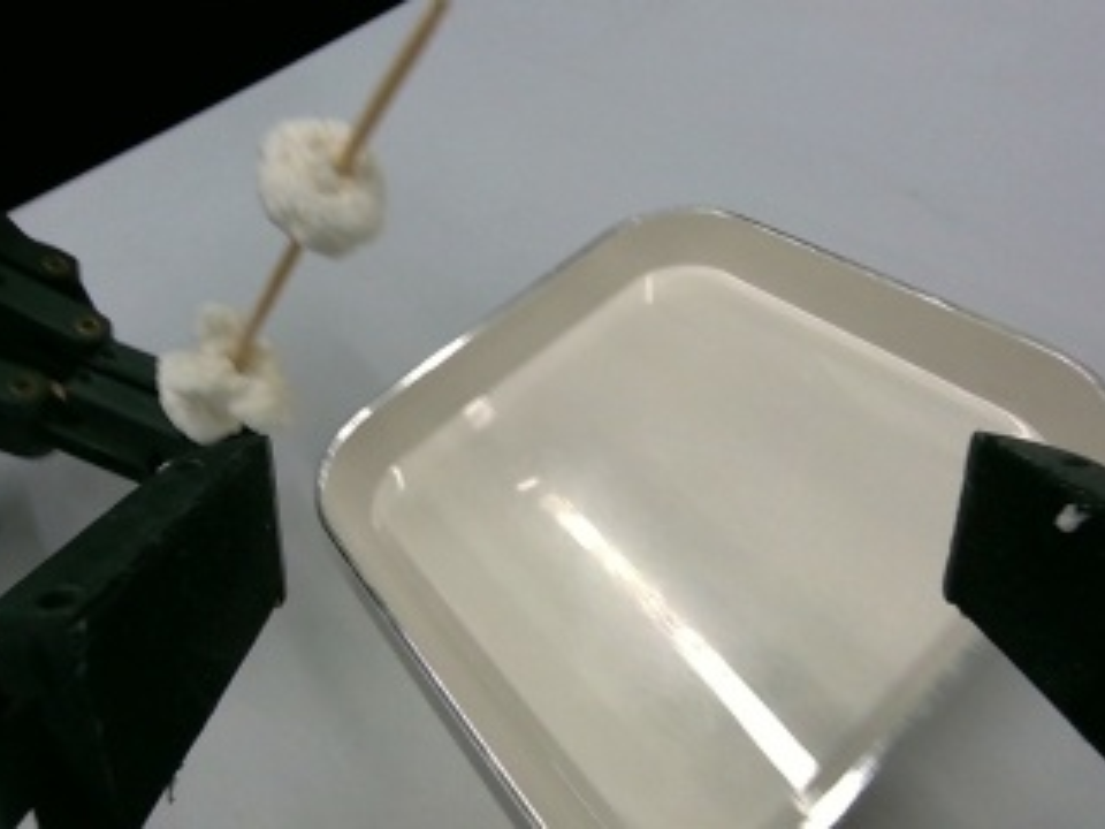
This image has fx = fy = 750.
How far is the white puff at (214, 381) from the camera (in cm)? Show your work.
Physical size ≈ 2.3 cm
Endpoints: (162, 407), (271, 353)
Apparent size = sqrt((271 - 162)^2 + (407 - 353)^2) = 122 px
Depth = focal length * physical size / apparent size = 750 * 2.3 / 122 = 14.1 cm
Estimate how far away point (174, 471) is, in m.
0.079
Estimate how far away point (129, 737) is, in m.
0.062
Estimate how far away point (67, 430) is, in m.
0.160
